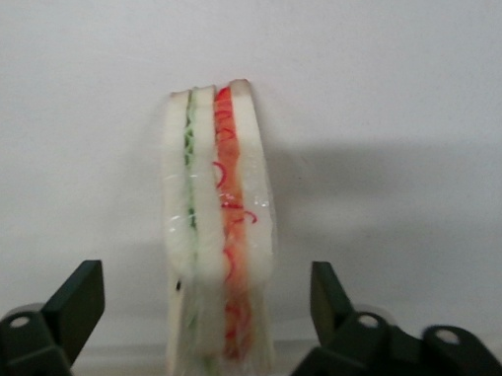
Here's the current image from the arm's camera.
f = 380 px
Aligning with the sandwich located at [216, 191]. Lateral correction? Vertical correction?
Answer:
right by 0 centimetres and up by 3 centimetres
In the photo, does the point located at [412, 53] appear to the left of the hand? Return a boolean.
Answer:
false
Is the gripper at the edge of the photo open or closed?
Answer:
The gripper is open.
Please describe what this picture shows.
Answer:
The picture shows a layered sandwich with green and red fillings, wrapped in clear plastic, against a plain white surface, with black gripper fingers at the lower edges.
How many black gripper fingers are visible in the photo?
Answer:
Two gripper fingers.
